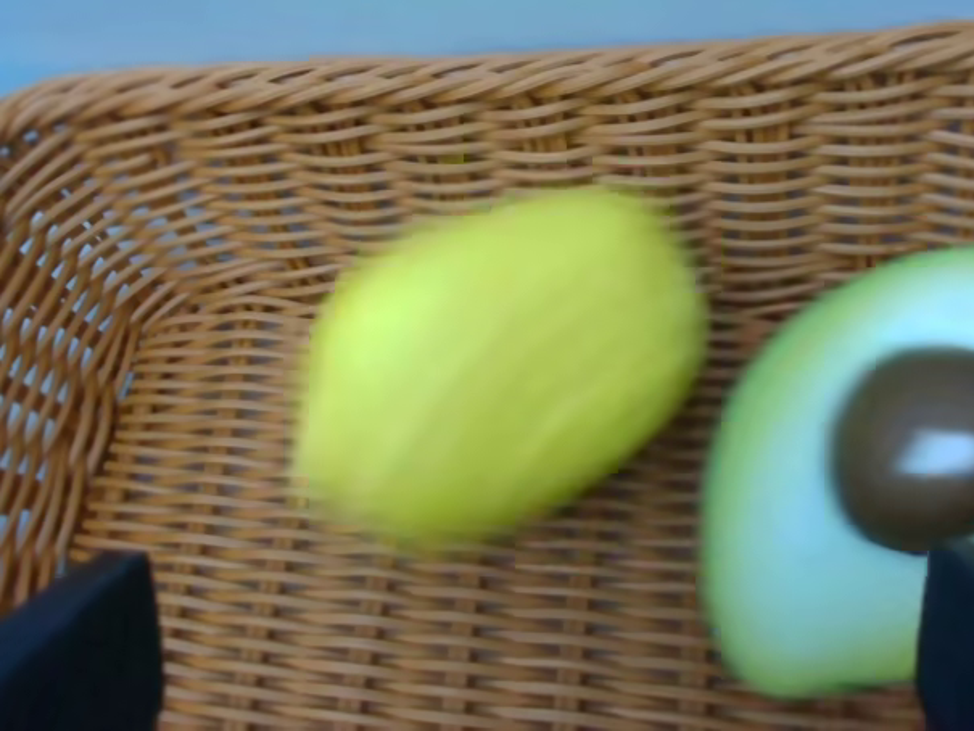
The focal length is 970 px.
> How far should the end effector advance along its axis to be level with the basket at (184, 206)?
Approximately 14.5 cm
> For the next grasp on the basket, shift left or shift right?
Left
